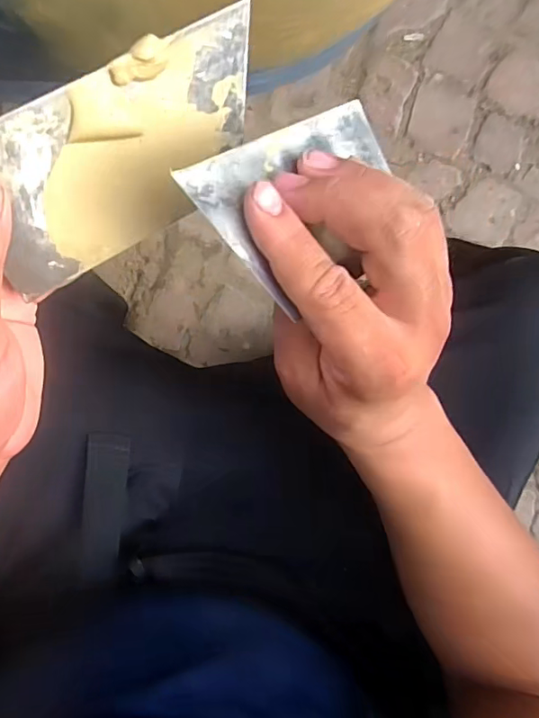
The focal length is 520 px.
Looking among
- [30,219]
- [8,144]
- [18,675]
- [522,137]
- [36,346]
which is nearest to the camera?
[8,144]

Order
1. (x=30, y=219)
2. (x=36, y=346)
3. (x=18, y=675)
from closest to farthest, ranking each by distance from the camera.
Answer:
(x=30, y=219) < (x=36, y=346) < (x=18, y=675)

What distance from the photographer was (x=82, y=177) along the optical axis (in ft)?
0.735

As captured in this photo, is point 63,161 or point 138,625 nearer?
point 63,161

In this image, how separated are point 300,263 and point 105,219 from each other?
9.9cm

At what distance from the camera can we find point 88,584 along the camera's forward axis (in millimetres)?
376

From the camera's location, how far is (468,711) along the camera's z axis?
1.137 ft

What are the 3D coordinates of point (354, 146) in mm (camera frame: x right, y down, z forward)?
(39, -103, 263)

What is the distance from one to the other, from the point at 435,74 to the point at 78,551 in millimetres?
933

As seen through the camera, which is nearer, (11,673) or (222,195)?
(222,195)

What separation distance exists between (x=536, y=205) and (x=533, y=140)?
0.110 metres

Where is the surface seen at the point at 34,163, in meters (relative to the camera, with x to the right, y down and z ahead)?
(-0.098, -0.081, 0.209)

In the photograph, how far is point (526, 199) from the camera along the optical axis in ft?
3.257

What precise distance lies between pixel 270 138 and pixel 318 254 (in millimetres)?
61

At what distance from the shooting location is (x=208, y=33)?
222 millimetres

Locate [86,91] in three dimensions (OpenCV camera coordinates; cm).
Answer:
(-7.4, -10.7, 20.5)

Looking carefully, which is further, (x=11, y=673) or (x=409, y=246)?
(x=11, y=673)

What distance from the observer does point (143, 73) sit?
0.211 m

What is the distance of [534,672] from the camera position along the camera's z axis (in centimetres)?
33.4

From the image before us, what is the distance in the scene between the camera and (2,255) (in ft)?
0.661

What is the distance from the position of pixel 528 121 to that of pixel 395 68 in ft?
0.828

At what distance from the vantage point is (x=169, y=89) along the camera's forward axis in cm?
22.4

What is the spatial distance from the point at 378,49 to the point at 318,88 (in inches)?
4.44
